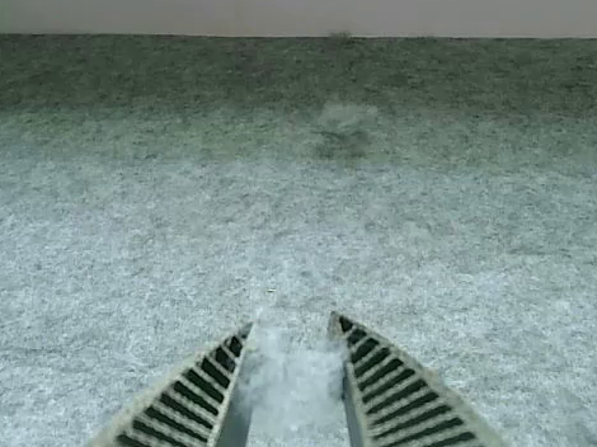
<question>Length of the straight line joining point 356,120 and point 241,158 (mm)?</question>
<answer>77</answer>
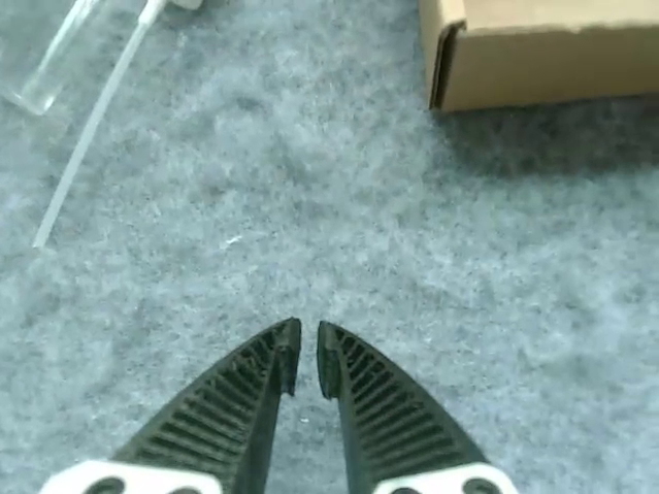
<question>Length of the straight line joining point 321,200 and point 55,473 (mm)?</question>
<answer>116</answer>
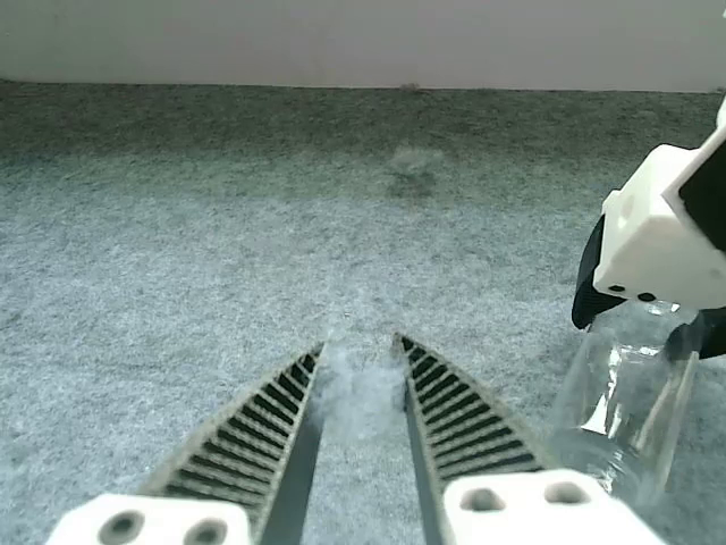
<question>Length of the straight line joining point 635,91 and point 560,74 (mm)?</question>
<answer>61</answer>
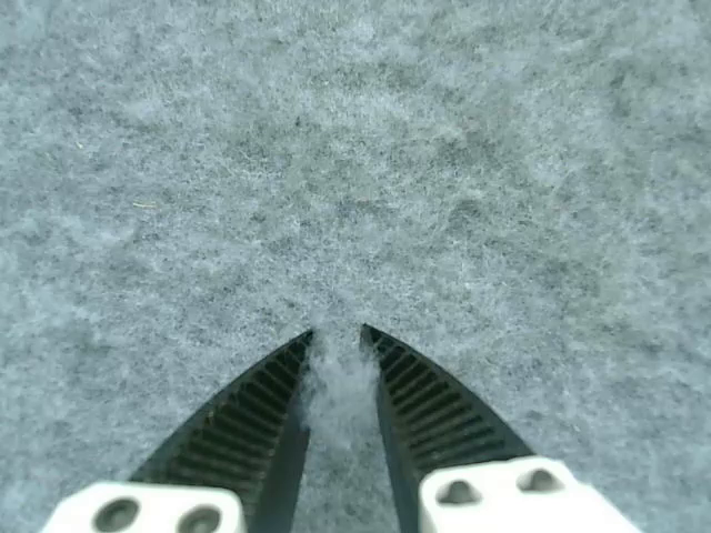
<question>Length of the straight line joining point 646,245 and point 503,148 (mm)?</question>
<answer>45</answer>
